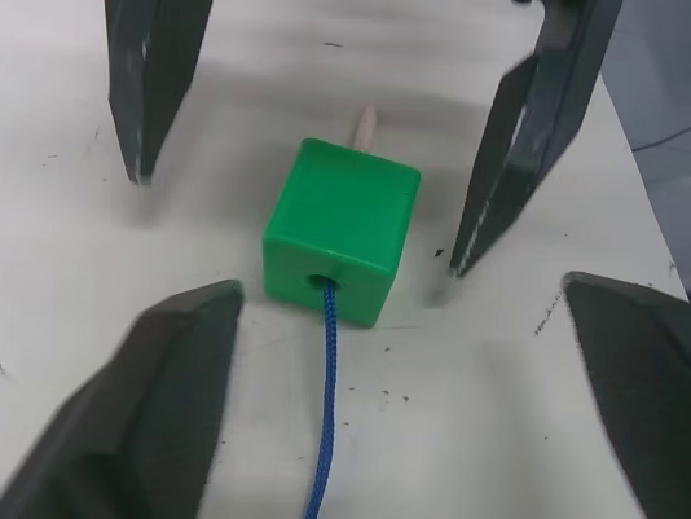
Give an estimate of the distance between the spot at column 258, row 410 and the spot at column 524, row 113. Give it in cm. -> ~8.4 cm
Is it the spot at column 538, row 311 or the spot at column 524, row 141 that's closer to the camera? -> the spot at column 524, row 141
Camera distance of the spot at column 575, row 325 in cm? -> ~9.7 cm
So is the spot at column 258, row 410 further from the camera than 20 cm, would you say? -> no
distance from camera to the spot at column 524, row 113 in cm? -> ~10.2 cm
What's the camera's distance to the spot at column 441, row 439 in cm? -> ~11.3 cm
